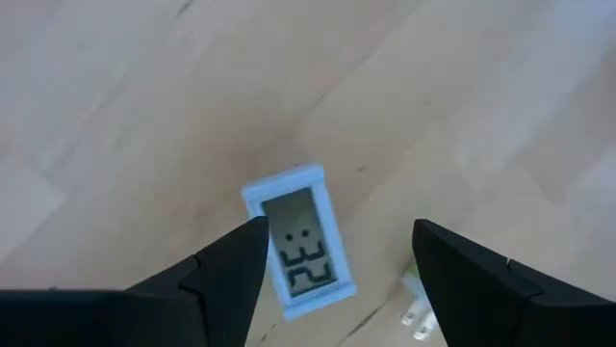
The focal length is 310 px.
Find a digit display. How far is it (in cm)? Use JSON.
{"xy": [295, 230], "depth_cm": 13.9}
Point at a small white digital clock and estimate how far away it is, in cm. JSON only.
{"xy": [287, 197], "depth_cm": 13.6}
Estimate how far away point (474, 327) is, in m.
0.071
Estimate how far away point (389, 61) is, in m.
0.146
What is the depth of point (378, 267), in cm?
16.3
